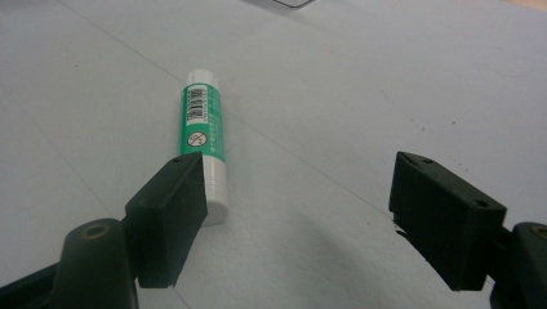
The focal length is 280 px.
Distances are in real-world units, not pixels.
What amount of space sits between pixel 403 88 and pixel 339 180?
9.8cm

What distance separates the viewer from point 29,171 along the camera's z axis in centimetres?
15.9

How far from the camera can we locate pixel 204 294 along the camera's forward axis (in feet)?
0.390

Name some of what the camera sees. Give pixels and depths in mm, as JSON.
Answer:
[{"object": "glue stick", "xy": [205, 131], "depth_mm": 144}]

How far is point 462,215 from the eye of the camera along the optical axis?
68mm

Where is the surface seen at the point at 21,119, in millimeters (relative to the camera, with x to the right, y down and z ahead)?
(-168, -24, 186)

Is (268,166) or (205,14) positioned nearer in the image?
(268,166)

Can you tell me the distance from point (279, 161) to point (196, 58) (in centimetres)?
12.3

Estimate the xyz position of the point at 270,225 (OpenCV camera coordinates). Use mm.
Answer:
(-1, 35, 138)

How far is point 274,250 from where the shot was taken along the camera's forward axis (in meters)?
0.131

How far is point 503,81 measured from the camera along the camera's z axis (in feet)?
0.682

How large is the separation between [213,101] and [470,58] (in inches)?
8.30

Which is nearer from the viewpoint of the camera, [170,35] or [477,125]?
[477,125]

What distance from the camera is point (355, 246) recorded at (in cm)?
13.2

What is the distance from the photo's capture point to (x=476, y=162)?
0.162m

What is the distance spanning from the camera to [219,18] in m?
0.268

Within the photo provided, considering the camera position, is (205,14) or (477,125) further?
(205,14)

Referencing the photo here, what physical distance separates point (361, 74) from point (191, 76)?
125 millimetres
